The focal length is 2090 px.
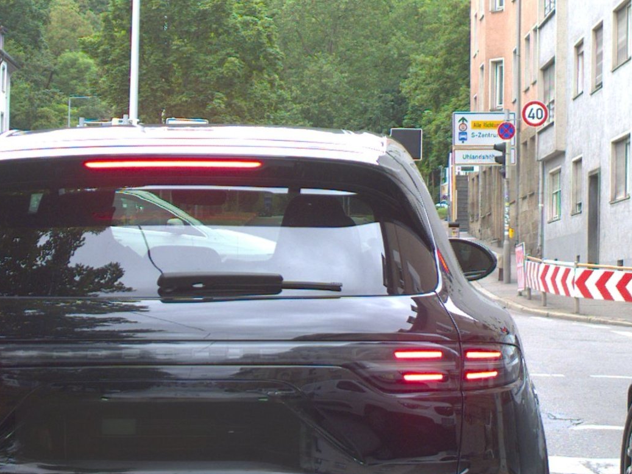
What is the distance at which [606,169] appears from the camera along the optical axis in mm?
46236

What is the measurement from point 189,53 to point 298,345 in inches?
2272

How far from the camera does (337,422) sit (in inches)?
195

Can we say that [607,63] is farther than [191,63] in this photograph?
No

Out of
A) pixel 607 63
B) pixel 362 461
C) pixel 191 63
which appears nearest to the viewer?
pixel 362 461

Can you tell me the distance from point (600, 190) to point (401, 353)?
4239cm

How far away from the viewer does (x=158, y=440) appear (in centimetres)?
485

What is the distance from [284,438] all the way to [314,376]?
0.56ft

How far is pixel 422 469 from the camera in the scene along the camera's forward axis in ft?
16.1

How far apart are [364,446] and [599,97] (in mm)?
43634

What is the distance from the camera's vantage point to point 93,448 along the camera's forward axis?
4.86 meters

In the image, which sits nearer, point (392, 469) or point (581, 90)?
point (392, 469)

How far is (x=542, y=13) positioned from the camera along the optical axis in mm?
59879

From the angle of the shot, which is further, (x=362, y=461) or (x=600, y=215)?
(x=600, y=215)

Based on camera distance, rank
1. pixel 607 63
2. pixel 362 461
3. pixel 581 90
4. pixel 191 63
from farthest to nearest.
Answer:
pixel 191 63 → pixel 581 90 → pixel 607 63 → pixel 362 461

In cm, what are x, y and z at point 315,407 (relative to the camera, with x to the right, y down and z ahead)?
(0, 39, 482)

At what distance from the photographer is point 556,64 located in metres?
54.0

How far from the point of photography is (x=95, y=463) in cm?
485

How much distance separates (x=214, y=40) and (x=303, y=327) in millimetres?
57084

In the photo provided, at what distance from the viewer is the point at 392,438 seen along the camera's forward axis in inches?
193

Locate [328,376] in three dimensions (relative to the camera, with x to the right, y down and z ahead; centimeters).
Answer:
(3, 33, 497)

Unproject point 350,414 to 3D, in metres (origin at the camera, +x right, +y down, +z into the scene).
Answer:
(0.08, 0.42, 4.94)

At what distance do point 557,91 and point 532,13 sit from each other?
29.3ft
